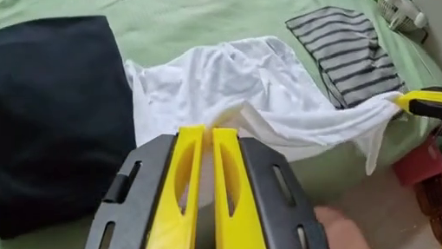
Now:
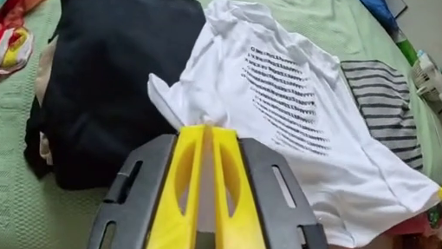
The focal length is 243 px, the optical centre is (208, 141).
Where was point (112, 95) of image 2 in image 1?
[13, 142]
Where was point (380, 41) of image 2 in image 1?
out of view
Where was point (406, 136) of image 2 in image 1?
[383, 77]
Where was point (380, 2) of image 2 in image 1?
out of view
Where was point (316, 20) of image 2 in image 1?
out of view
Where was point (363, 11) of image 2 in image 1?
out of view
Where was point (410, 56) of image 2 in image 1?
out of view
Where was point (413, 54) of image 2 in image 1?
out of view
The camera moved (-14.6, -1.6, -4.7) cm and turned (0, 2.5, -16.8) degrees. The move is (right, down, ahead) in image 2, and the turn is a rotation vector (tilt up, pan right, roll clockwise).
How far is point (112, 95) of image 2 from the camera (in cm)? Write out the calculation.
Match in image 1: (13, 142)
Lens distortion: too large to triangulate
Depth by eye ≈ 31.7 cm
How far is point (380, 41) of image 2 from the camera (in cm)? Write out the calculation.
Match in image 1: out of view, so can't triangulate
Depth by eye ≈ 105.6 cm
